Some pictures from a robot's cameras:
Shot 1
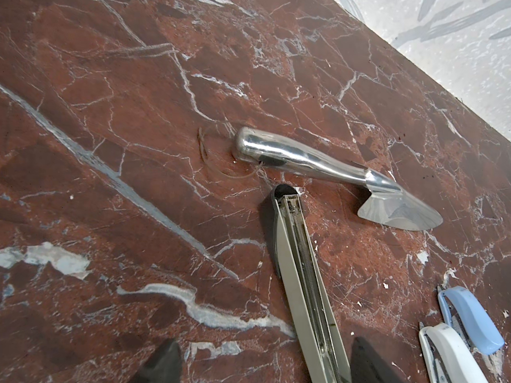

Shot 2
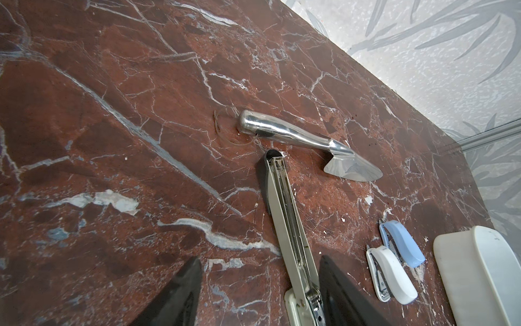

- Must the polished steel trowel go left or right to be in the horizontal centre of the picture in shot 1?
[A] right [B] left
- B
